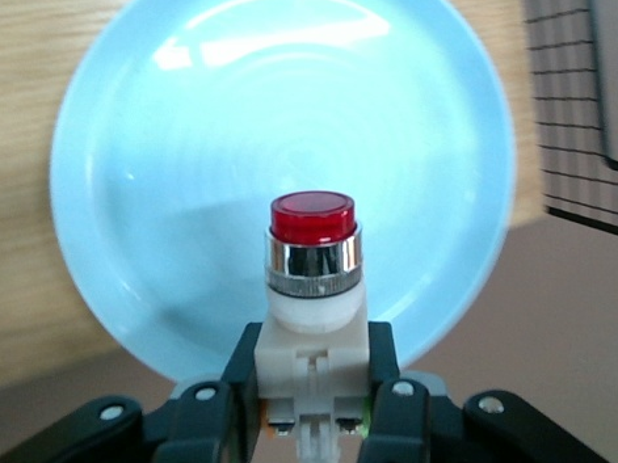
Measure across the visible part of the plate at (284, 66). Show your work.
Physical size ≈ 19.9 cm
Opposite edges: (50, 171), (512, 139)
Size in pixels = sqrt((512 - 50)^2 + (171 - 139)^2) = 463 px
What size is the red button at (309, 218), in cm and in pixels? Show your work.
Physical size ≈ 2.5 cm
Opposite edges: (272, 218), (354, 218)
Size in pixels = 354 - 272 = 82 px
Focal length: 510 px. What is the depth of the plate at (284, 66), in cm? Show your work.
Depth = focal length * physical size / size in pixels = 510 * 19.9 / 463 = 21.9 cm
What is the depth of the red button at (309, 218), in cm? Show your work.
Depth = focal length * physical size / size in pixels = 510 * 2.5 / 82 = 15.5 cm
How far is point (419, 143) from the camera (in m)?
0.25
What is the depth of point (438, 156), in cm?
25.1
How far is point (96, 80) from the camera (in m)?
0.18
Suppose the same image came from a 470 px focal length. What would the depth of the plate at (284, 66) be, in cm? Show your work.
Depth = focal length * physical size / size in pixels = 470 * 19.9 / 463 = 20.2 cm
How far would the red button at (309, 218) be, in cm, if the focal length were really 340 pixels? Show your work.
Depth = focal length * physical size / size in pixels = 340 * 2.5 / 82 = 10.4 cm
